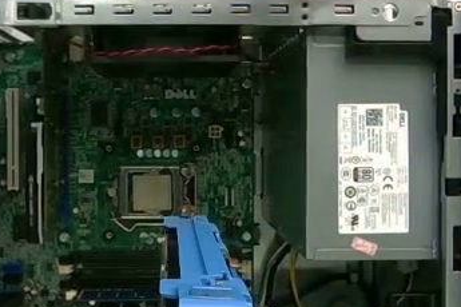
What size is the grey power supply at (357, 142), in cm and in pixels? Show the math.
Actual span: about 12.0 cm
Edges: (357, 56), (357, 258)
Span in the image = 258 - 56 = 202 px
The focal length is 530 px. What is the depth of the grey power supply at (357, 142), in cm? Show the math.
Distance from the camera = focal length * actual span / span in the image = 530 * 12.0 / 202 = 31.5 cm
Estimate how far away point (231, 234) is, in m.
0.45
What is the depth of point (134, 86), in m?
0.45
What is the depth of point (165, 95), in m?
0.45
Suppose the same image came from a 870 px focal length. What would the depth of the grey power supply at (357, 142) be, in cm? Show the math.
Distance from the camera = focal length * actual span / span in the image = 870 * 12.0 / 202 = 51.7 cm
